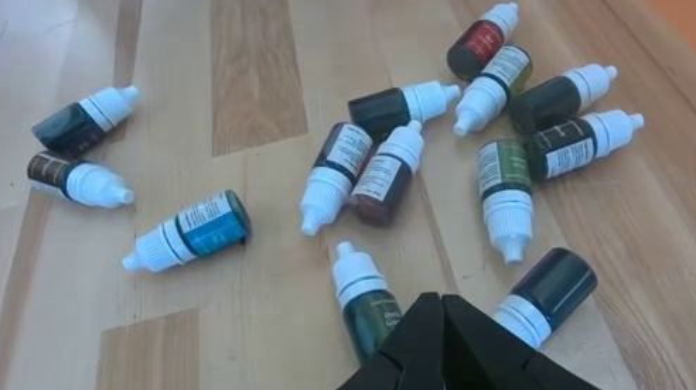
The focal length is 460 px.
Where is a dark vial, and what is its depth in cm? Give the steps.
Pixel: (556, 284)
Edges: (525, 277), (567, 316)
Apparent span = sqrt((567 - 525)^2 + (316 - 277)^2) = 57 px
Real span ≈ 1.8 cm
Depth = focal length * real span / apparent span = 460 * 1.8 / 57 = 14.5 cm
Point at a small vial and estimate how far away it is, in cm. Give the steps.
Pixel: (211, 223)
Edges: (125, 266), (245, 211)
Apparent span = sqrt((245 - 125)^2 + (266 - 211)^2) = 132 px
Real span ≈ 4.9 cm
Depth = focal length * real span / apparent span = 460 * 4.9 / 132 = 17.1 cm
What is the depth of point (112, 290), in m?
0.181
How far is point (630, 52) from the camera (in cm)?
21.6
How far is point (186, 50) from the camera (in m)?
0.256
